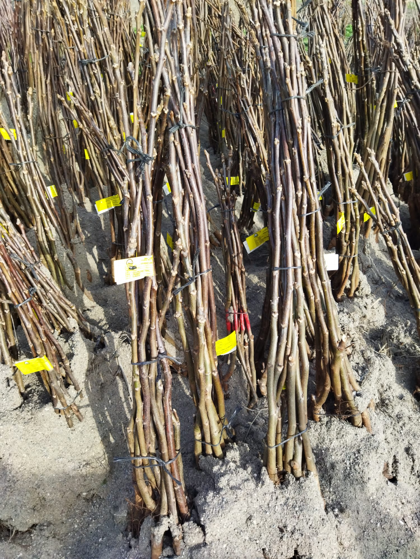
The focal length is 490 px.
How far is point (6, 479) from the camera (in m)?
1.173
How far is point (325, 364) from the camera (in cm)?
115.5
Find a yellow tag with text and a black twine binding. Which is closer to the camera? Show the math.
Yellow tag with text: at (132, 269), depth ≈ 95.3 cm
Black twine binding: at (151, 465), depth ≈ 105.0 cm
Depths: 95.3 < 105.0
Closer: yellow tag with text
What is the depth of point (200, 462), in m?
1.150
